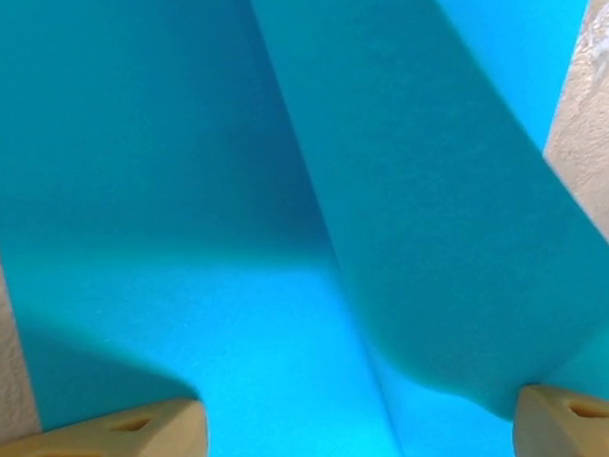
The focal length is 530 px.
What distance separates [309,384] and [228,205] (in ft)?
0.14

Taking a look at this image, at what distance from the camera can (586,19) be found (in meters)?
0.10

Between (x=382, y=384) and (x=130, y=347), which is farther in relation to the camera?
(x=382, y=384)

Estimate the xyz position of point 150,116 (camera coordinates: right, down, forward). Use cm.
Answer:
(-1.9, -1.4, 6.7)

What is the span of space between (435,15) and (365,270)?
1.57 inches

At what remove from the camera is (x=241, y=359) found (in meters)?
0.09

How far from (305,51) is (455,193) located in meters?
0.03

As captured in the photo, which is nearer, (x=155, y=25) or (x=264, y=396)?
(x=155, y=25)

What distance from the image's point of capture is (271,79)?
0.07 m

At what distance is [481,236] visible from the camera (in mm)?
81

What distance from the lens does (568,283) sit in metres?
0.08

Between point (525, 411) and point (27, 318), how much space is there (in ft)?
0.25

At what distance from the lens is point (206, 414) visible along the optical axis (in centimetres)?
9.4

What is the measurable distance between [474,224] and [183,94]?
46 millimetres

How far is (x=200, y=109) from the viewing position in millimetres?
69

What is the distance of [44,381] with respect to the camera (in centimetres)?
7.7

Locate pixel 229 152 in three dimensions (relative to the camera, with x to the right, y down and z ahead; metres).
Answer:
(-0.010, -0.010, 0.074)

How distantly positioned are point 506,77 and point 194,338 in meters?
0.07

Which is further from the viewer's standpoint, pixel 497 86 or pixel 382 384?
pixel 382 384

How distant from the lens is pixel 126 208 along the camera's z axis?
7.1 centimetres

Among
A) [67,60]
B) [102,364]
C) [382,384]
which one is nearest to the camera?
[67,60]

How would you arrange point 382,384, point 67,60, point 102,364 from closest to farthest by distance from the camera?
point 67,60
point 102,364
point 382,384

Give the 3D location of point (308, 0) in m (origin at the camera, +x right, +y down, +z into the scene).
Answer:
(0.001, -0.029, 0.066)
